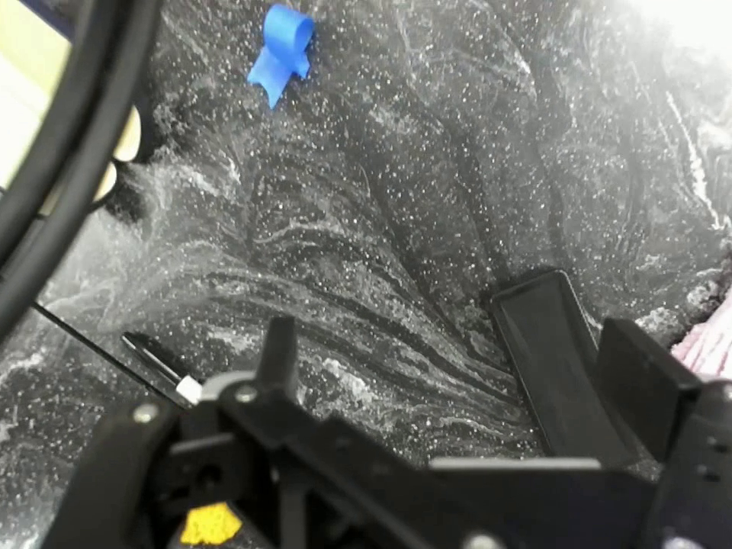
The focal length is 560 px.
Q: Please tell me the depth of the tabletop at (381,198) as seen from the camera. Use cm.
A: The z-distance from the camera to the tabletop at (381,198) is 36.0 cm.
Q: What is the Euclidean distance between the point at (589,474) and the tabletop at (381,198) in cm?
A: The point at (589,474) and the tabletop at (381,198) are 27.9 cm apart.
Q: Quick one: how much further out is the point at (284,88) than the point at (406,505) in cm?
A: The camera's distance to the point at (284,88) is greater than its distance to the point at (406,505) by 28.1 cm.
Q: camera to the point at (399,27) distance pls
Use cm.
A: The camera sees the point at (399,27) at a depth of 35.2 cm.
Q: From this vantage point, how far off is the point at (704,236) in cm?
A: Measured from the camera, the point at (704,236) is 35.3 cm away.
